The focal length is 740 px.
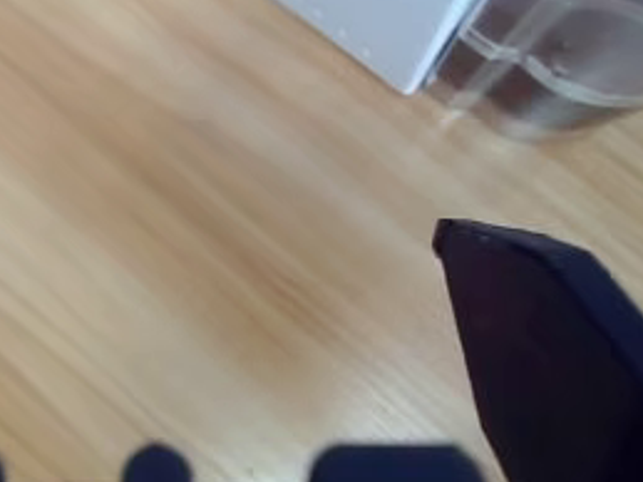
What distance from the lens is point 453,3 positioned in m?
0.22

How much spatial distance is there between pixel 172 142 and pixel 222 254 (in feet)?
0.17

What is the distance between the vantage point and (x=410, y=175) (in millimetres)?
318

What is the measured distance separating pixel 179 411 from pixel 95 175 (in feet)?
0.36

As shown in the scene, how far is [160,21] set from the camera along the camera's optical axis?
1.042 feet

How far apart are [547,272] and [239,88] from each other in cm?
23.4

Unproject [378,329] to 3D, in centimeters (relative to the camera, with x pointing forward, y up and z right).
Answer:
(31.5, -3.6, 2.3)

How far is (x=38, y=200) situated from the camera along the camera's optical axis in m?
0.31

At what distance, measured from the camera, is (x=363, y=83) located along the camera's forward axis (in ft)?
1.05

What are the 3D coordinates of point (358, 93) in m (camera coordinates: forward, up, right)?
(0.319, 0.061, 0.014)

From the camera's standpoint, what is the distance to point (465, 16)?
231mm

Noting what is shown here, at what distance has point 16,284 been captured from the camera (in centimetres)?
31.1

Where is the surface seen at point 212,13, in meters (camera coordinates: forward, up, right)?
(0.318, 0.098, -0.047)

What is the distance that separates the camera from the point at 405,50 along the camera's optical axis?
0.27 metres

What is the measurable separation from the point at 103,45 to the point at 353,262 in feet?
0.47

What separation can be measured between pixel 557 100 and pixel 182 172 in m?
0.14

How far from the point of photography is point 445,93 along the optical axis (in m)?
0.31
